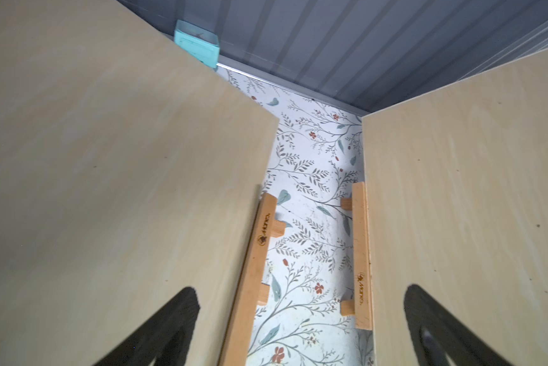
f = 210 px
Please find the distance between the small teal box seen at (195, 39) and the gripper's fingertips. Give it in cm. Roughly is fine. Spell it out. Thirty-four centimetres.
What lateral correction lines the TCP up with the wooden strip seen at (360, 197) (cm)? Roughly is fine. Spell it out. Right by ten centimetres.
